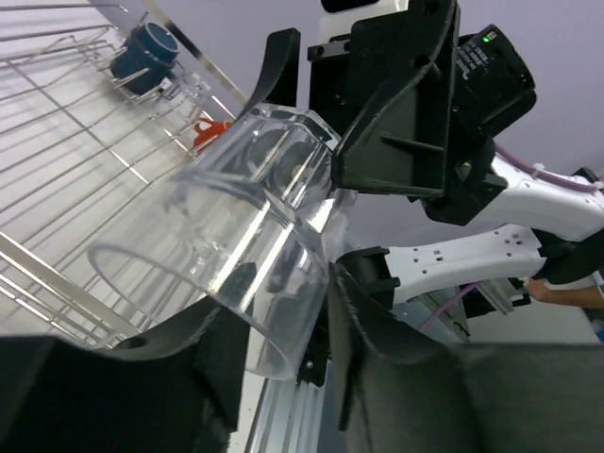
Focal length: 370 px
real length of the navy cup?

Approximately 9.5 cm

